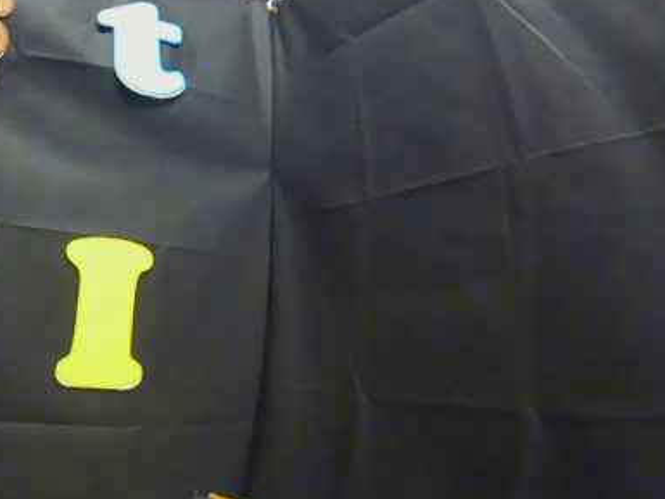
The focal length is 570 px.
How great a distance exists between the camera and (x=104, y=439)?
0.942 metres

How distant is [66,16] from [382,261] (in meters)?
0.866

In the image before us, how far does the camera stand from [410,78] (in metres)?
0.977

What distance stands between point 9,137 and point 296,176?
23.75 inches

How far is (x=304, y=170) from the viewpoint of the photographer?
1185 millimetres

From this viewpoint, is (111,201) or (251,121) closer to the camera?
(111,201)

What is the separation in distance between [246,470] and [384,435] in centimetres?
37.4

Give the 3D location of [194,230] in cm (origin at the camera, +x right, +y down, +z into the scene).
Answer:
(-28.1, -4.4, 110.5)

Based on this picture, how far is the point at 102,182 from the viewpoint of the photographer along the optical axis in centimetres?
100.0

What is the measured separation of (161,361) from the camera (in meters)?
1.028

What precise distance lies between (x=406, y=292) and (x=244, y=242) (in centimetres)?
40.3

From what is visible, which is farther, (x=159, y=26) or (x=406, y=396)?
(x=159, y=26)

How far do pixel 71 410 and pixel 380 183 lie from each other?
2.432ft

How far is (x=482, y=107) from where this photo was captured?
0.850m

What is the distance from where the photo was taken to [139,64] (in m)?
1.071

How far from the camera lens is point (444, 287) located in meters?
0.883

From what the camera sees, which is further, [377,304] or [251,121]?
[251,121]

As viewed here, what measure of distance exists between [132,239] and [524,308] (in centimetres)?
72.7

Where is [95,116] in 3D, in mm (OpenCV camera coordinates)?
(-456, -309, 1010)

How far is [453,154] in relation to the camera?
0.894 m

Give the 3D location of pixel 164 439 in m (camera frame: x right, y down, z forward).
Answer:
(-0.305, 0.430, 1.013)
